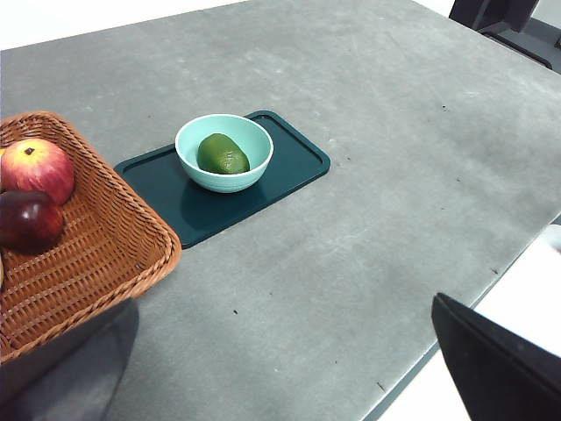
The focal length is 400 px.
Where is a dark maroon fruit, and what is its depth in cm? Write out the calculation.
Pixel: (28, 220)
Edges: (31, 191), (31, 254)
Size in pixels = 254 − 191 = 63 px
Real size ≈ 6.5 cm
Distance from the camera = focal length × real size ÷ size in pixels = 400 × 6.5 ÷ 63 = 41.3 cm
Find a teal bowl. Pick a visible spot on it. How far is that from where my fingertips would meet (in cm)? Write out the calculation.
Where the fingertips would meet: at (290, 306), depth ≈ 12.3 cm
Teal bowl: at (216, 181), depth ≈ 48.3 cm
Forward = object depth − fingertip depth = 48.3 − 12.3 = 36.0 cm
Right of the fingertips ≈ -8.6 cm
Down from the fingertips ≈ -6.5 cm
Total distance = √(forward² + right² + down²) = √(36.0² + (-8.6)² + (-6.5)²) = 37.6 cm
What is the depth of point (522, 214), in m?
0.568
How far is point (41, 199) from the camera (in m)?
0.395
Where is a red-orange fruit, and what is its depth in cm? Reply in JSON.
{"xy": [38, 169], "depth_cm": 41.4}
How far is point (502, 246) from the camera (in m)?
0.523
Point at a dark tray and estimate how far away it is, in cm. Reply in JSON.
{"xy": [289, 161], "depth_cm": 58.1}
